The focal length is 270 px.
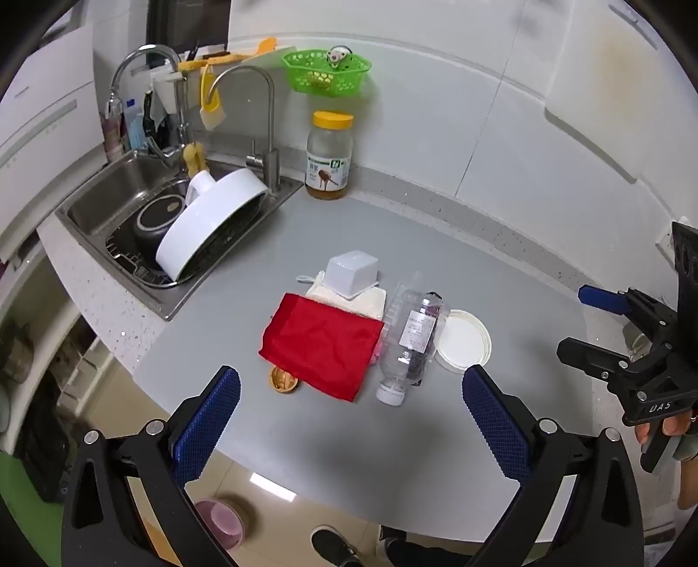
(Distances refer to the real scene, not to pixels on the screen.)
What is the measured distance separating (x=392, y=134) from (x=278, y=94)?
0.905 ft

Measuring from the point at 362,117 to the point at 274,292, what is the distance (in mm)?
376

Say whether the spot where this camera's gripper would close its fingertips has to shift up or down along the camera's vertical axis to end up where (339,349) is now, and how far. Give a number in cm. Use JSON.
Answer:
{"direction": "down", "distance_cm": 2.3}

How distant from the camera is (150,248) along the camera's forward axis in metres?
0.40

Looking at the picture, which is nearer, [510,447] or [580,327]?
[510,447]

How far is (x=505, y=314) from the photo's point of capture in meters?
0.41

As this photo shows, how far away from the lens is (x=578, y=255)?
0.43 meters

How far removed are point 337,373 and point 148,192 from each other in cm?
92.4

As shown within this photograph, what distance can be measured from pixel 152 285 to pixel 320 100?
18.61 inches

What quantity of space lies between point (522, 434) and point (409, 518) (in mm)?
256

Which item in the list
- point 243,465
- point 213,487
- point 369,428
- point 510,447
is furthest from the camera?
point 213,487

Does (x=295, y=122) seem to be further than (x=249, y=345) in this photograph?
Yes

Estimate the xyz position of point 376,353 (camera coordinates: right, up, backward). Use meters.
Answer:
(0.028, -0.069, -0.310)

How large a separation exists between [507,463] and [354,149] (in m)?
0.57

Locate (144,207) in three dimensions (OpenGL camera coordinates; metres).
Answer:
(-0.477, 0.200, -0.455)

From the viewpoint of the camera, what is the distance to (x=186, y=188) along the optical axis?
0.51m

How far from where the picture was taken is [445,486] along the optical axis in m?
0.24

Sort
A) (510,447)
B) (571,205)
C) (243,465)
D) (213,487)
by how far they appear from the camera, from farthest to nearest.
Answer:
(213,487)
(571,205)
(243,465)
(510,447)

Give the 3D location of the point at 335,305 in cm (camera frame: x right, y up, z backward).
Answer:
(-2.1, -1.4, -34.2)

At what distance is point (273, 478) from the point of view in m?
0.23

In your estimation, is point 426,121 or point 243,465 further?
point 426,121

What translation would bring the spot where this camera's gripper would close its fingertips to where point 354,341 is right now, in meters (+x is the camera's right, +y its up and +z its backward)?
(0.003, -0.015, -0.152)

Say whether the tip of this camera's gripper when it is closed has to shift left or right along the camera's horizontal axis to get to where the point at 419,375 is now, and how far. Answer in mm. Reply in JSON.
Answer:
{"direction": "right", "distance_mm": 82}

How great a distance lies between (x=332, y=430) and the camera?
270mm

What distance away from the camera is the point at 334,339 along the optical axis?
0.29 meters

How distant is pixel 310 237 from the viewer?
0.45 m

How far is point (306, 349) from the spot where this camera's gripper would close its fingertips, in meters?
0.17
